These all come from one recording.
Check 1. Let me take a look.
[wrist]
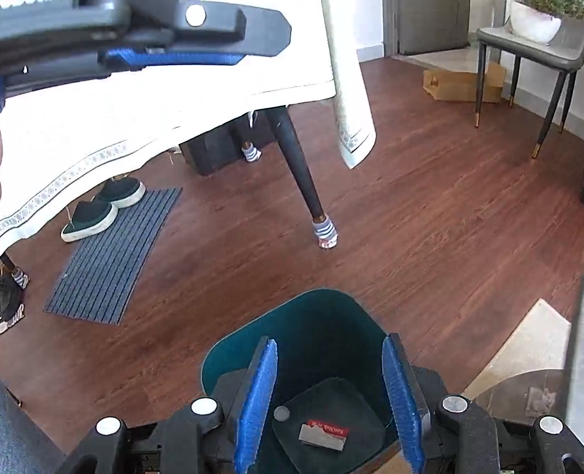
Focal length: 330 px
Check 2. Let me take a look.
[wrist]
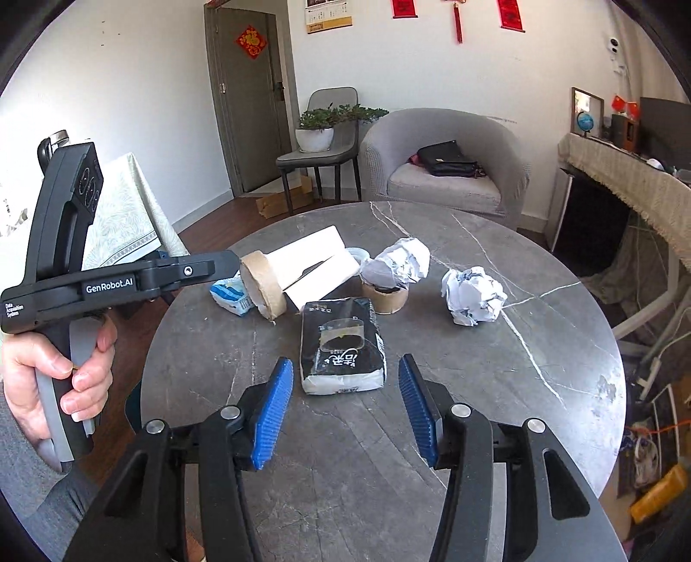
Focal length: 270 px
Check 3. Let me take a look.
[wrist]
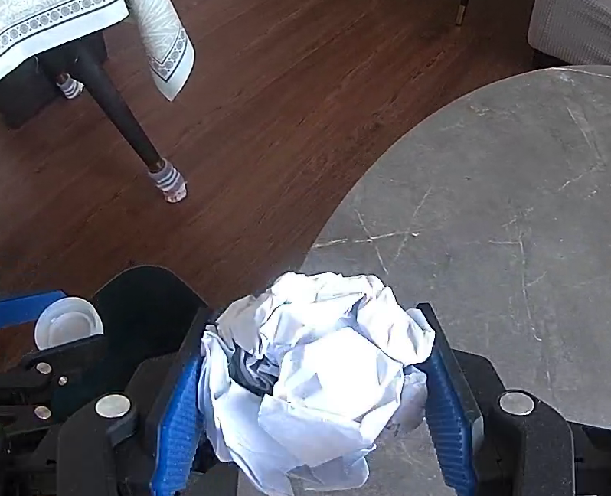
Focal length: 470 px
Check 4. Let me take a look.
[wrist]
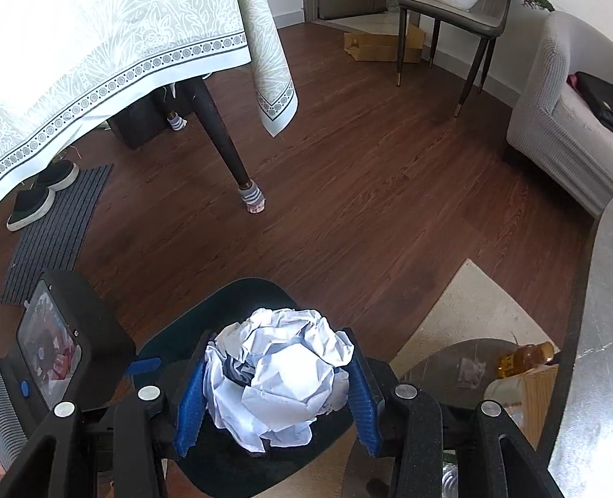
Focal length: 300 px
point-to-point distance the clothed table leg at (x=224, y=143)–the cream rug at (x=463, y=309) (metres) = 0.65
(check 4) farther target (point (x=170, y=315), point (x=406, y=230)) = point (x=406, y=230)
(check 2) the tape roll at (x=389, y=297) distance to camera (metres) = 0.21
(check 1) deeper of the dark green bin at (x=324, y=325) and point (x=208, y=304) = point (x=208, y=304)
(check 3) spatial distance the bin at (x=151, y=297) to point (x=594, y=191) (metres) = 0.46
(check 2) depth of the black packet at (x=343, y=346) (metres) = 0.17
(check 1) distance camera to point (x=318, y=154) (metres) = 1.18
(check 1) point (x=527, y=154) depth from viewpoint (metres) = 1.04
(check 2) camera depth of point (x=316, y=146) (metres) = 1.34
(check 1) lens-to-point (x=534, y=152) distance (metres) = 1.00
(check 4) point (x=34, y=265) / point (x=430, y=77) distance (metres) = 1.87
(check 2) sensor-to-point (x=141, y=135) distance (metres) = 1.25
